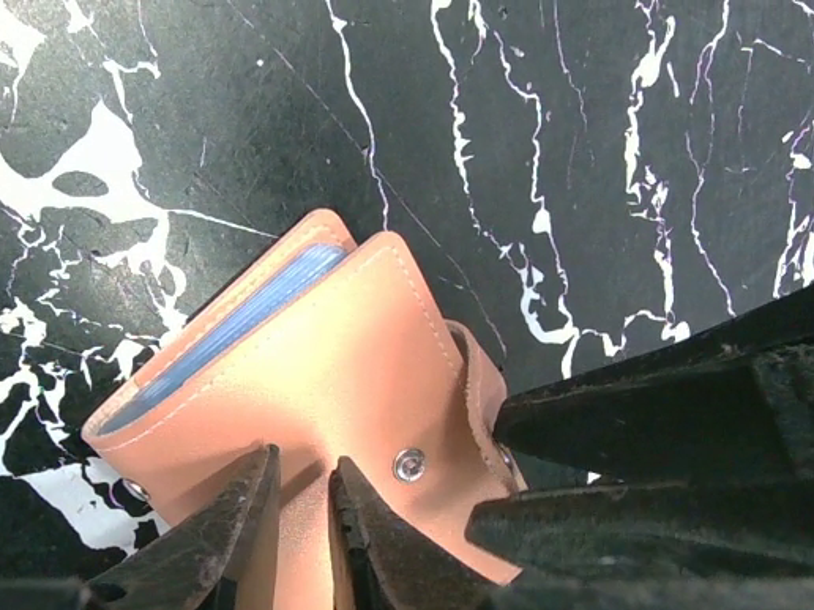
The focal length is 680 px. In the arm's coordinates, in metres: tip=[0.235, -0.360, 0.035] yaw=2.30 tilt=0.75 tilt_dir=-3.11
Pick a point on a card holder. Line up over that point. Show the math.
Card holder: pixel (319, 366)
Spot straight below the gripper: (292, 461)
Gap right in the image ≈ 0.006 m
Gap up in the image ≈ 0.022 m
Image right, in the arm's axes = (cos(yaw), sin(yaw)) = (cos(2.30), sin(2.30)) = (-0.666, 0.746)
Image up, in the arm's axes = (-sin(yaw), cos(yaw)) = (-0.746, -0.666)
Move = gap right × image right + gap up × image up = 0.006 × (-0.666, 0.746) + 0.022 × (-0.746, -0.666) = (-0.020, -0.010) m
Target = tip + move = (0.235, -0.360) + (-0.020, -0.010) = (0.215, -0.370) m
Distance to move = √((-0.020)² + (-0.010)²) = 0.022 m
Lined up already (within 0.02 m)? 0.022 ≥ 0.02, so no
